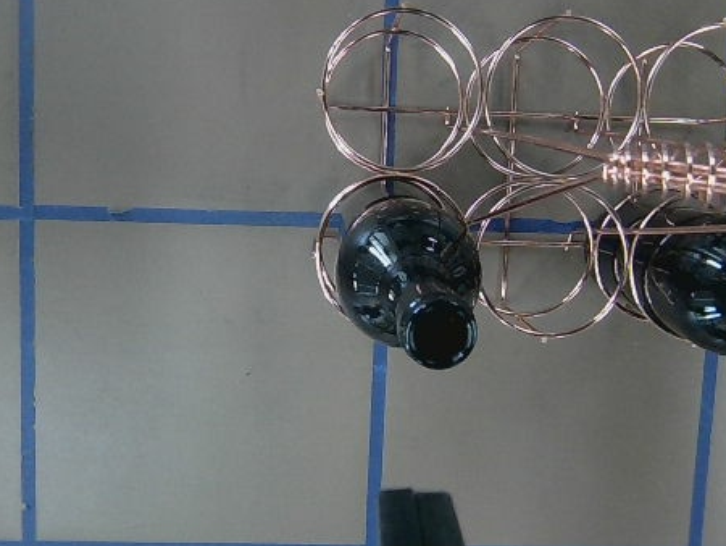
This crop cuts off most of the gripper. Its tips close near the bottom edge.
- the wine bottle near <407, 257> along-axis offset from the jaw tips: 7.4 in
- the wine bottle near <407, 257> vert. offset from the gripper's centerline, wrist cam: up by 1.5 in
